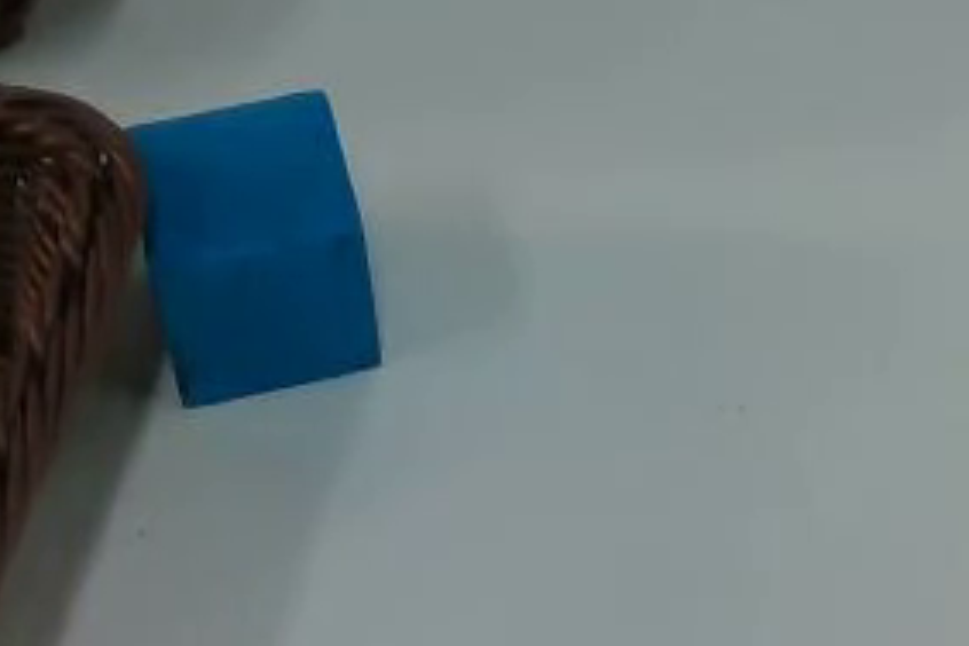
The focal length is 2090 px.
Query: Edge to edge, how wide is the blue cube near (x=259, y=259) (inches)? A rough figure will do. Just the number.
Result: 2
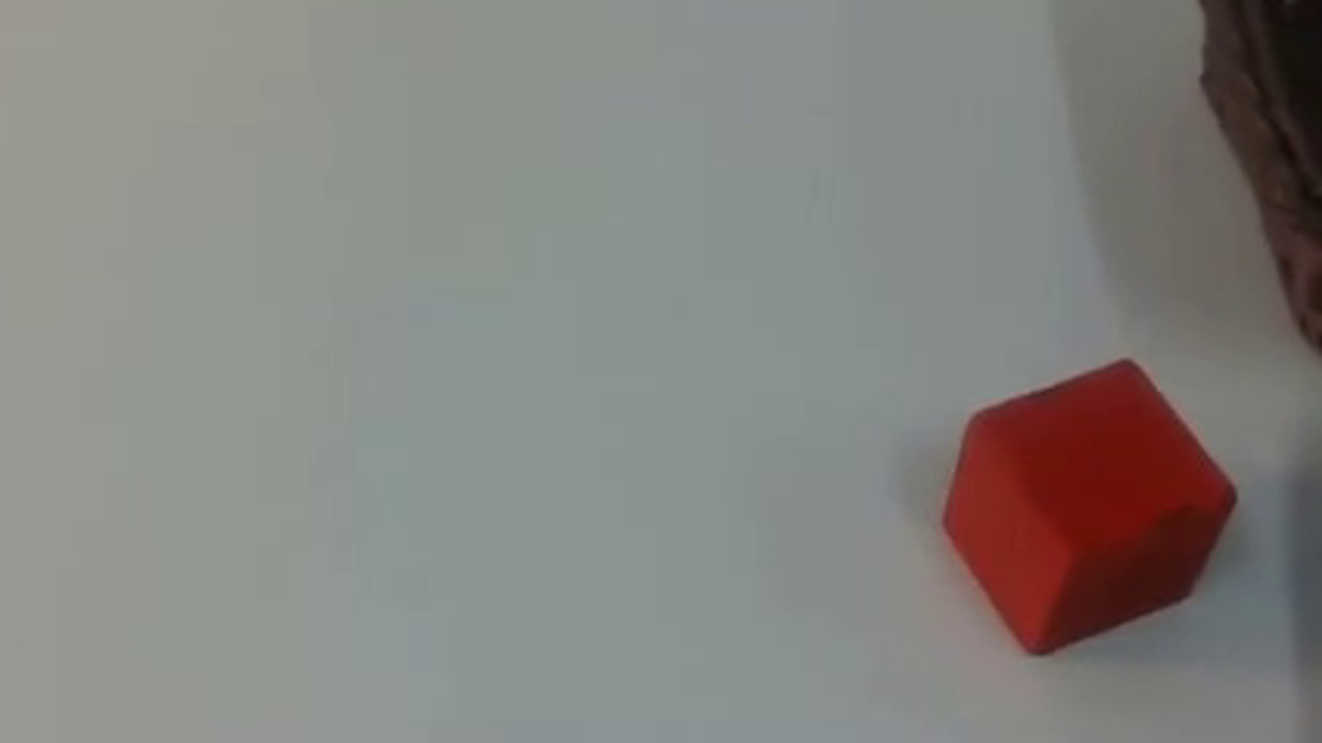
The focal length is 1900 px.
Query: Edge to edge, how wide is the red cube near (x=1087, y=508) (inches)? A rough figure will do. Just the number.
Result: 3
